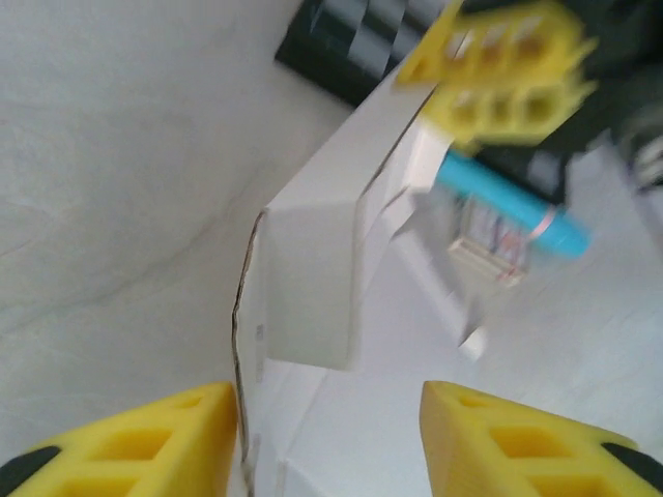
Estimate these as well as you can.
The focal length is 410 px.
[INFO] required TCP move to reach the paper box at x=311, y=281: Left by 0 inches, then up by 1 inch, then forward by 1 inch.
